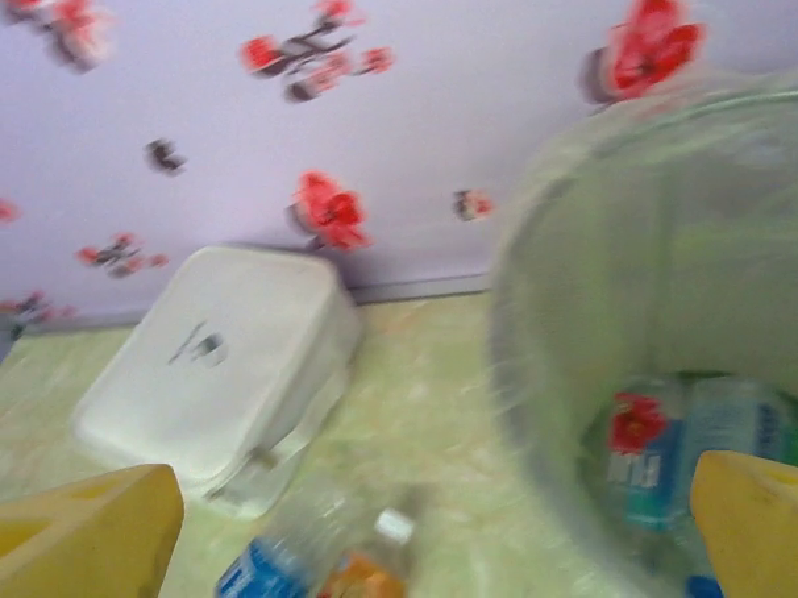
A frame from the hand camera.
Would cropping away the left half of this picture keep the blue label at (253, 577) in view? No
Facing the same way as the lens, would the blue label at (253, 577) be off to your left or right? Left
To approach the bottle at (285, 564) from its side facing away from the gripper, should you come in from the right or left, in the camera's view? Left
